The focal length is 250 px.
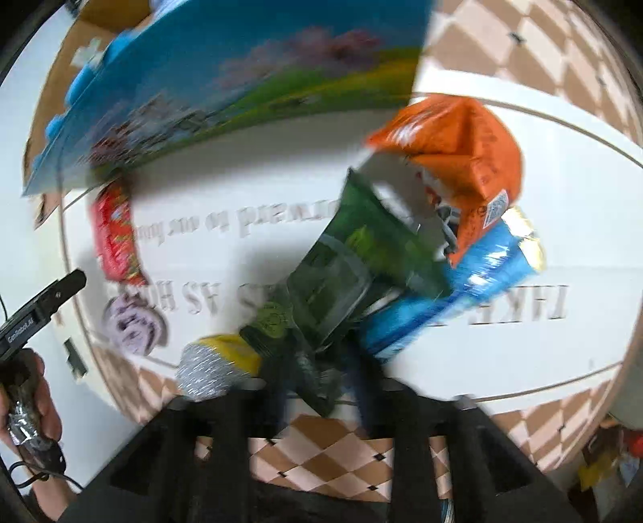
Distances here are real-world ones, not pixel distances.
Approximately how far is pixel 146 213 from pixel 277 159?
0.145 meters

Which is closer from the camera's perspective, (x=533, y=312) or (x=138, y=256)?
(x=533, y=312)

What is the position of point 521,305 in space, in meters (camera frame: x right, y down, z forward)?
(0.137, 0.023, 0.131)

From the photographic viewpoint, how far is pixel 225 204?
16.5 cm

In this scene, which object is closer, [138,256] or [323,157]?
[323,157]

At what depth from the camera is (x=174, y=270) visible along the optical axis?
190 millimetres

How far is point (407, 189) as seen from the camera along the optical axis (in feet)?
0.441

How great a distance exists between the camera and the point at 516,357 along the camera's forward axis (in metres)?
0.138

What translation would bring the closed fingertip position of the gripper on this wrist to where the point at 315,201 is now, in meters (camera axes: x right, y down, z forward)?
(-0.006, -0.081, 0.021)

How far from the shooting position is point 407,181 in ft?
0.437

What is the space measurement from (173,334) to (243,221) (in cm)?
14.3

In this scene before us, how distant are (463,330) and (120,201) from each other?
330mm

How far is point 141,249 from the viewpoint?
19.7 centimetres

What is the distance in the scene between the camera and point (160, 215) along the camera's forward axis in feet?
0.597

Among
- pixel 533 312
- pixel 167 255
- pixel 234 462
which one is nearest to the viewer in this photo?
pixel 234 462

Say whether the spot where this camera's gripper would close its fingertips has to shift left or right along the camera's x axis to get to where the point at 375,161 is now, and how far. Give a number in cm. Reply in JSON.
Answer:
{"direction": "right", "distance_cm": 3.0}

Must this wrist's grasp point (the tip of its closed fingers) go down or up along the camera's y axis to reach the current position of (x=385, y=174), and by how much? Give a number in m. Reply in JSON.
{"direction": "up", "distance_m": 0.095}

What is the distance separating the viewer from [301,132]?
5.59 inches

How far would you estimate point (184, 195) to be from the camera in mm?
172

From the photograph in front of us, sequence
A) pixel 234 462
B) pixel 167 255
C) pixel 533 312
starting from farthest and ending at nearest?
pixel 167 255, pixel 533 312, pixel 234 462

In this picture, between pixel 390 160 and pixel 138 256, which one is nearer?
pixel 390 160

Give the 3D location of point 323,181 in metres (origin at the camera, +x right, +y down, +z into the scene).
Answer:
(0.000, -0.056, 0.146)

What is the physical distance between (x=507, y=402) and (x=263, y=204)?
0.821 feet

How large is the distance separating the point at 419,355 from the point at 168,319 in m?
0.224

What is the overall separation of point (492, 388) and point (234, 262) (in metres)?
0.224

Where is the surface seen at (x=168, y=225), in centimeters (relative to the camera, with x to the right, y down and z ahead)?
(-13.4, -4.1, 18.1)

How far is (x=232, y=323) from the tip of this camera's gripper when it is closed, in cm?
9.4
